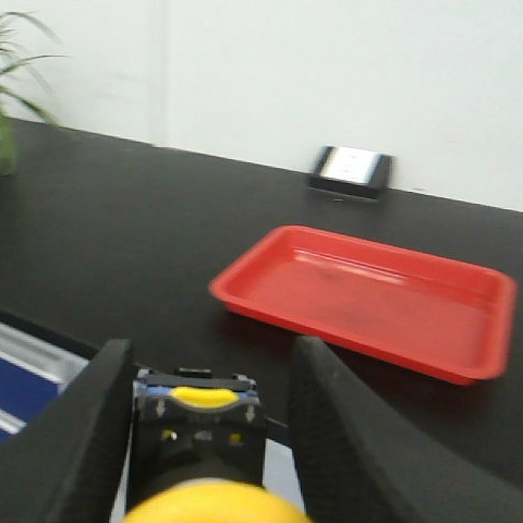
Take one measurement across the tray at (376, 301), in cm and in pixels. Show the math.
Physical span ≈ 33.9 cm
Edges: (231, 265), (509, 335)
Apparent span = √((509 − 231)² + (335 − 265)²) = 287 px
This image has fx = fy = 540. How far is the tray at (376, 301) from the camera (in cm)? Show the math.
Distance from the camera = focal length × physical span ÷ apparent span = 540 × 33.9 ÷ 287 = 63.8 cm
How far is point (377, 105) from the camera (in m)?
1.10
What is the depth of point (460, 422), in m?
0.53
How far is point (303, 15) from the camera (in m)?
1.10
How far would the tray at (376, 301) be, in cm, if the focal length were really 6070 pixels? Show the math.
Distance from the camera = focal length × physical span ÷ apparent span = 6070 × 33.9 ÷ 287 = 717.0 cm
